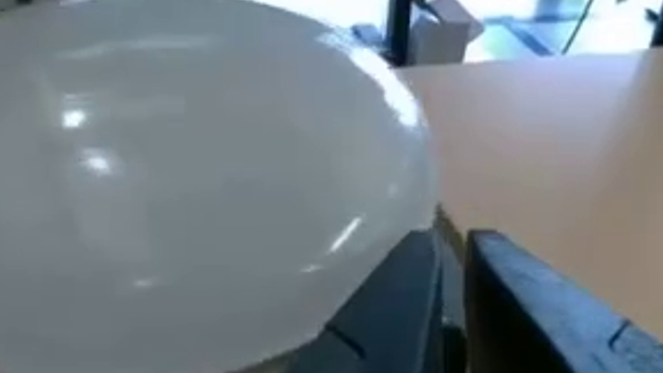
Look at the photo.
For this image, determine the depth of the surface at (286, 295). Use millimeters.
~111 millimeters
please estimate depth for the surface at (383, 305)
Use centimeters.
~8.0 centimeters
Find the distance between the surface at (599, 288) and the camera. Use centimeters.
~57.0 centimeters
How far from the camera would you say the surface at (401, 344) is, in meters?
~0.071 meters
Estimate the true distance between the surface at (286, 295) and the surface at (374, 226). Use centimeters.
~1.8 centimeters
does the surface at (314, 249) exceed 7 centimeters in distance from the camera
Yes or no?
yes
